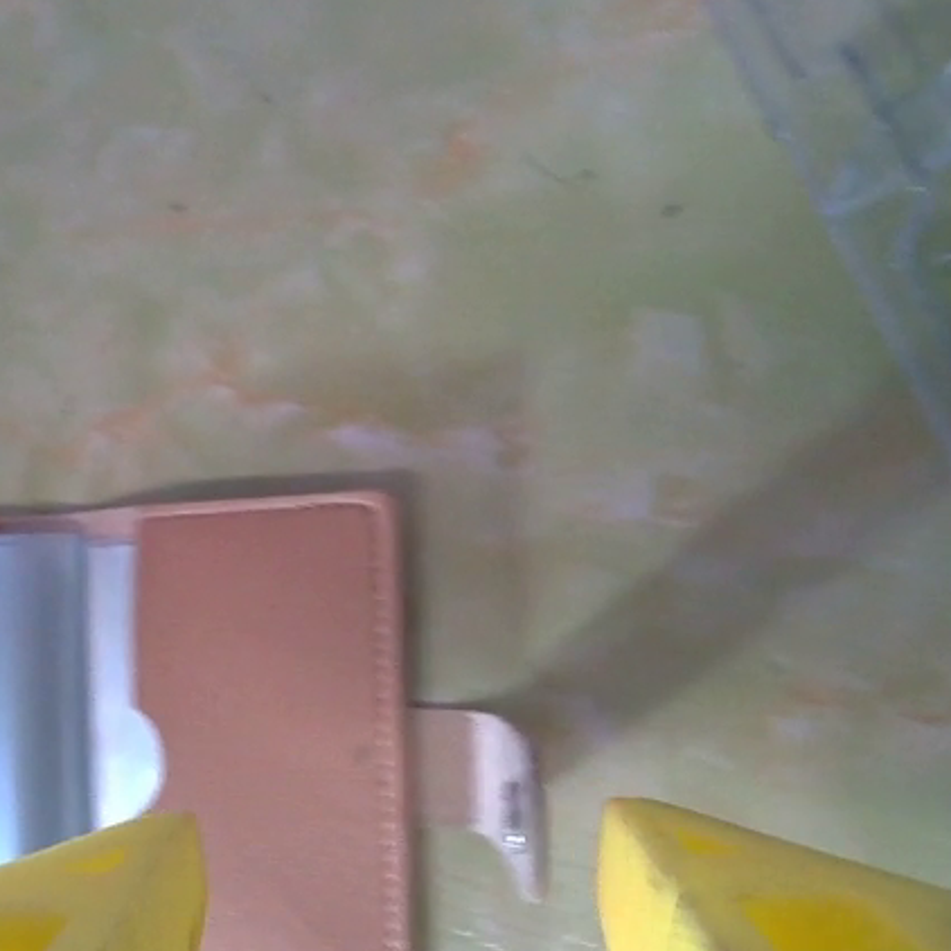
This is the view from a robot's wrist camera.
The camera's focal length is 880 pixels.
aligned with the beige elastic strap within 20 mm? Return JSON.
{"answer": false}
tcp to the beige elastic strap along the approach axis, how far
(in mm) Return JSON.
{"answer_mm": 57}
